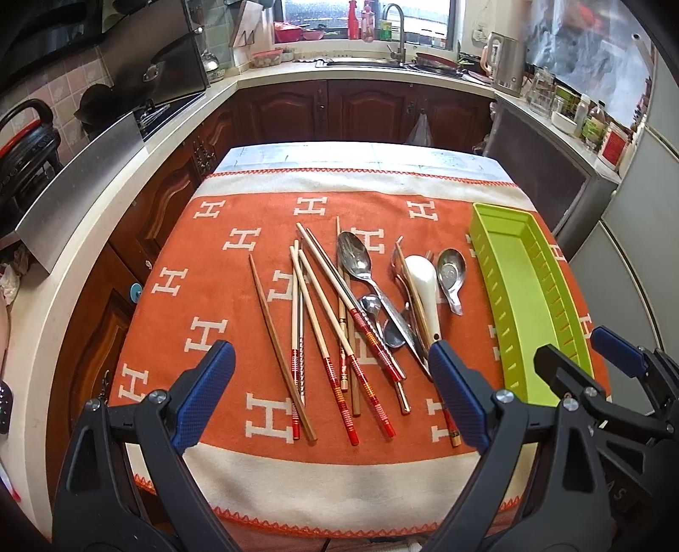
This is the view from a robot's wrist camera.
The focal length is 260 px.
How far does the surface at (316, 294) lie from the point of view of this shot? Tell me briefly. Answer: Around 29.8 cm.
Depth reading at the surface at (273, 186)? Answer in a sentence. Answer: I'd estimate 43.3 cm.
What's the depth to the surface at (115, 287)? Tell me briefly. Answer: Roughly 32.1 cm from the viewpoint.
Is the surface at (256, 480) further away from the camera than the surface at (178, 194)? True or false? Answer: false
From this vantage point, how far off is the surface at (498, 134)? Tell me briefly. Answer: Maybe 85.7 cm.
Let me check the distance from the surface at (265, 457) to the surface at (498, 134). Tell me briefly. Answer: Best guess: 127.0 cm.
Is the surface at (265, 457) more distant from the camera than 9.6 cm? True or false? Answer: true
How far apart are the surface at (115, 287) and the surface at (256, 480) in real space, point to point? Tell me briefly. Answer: Best guess: 36.4 cm.
